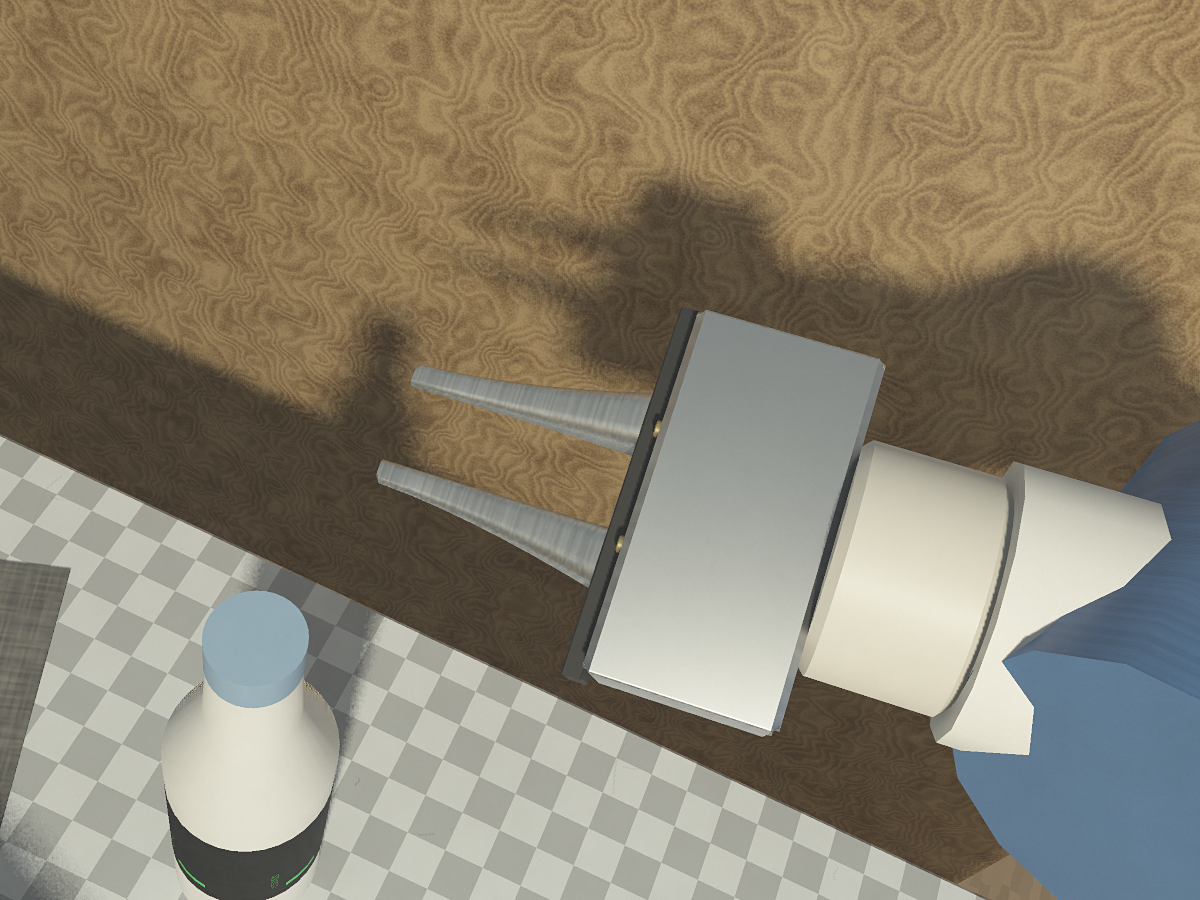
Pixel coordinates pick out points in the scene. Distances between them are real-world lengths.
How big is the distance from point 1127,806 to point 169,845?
40.4 centimetres

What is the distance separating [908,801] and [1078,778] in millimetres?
751

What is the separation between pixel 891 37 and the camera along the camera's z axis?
21.29 inches

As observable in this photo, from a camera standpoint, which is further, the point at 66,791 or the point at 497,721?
the point at 497,721

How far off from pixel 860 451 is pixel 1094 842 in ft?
0.39

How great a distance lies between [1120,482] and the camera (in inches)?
27.07

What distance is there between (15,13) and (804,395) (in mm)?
572

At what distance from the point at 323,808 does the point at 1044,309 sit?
1.293 feet

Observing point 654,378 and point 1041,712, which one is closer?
point 1041,712

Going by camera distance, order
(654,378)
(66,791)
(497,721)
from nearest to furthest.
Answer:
(66,791), (497,721), (654,378)

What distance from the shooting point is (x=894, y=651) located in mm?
338

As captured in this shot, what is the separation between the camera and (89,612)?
609 millimetres

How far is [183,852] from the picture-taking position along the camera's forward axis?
491 millimetres

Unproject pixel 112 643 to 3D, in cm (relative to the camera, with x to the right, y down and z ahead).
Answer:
(-22.4, 8.9, 60.4)

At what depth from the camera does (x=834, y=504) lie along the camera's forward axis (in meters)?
0.35

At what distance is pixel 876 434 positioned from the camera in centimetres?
72.9

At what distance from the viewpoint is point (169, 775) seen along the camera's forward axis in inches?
17.33

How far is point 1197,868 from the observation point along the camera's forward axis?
318 millimetres

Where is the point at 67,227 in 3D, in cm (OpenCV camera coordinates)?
(-35.1, -14.6, 86.3)

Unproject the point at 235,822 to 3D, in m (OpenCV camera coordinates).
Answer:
(-0.121, 0.124, 0.436)

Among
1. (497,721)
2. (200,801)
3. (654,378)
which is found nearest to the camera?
(200,801)

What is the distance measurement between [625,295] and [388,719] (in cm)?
26.0
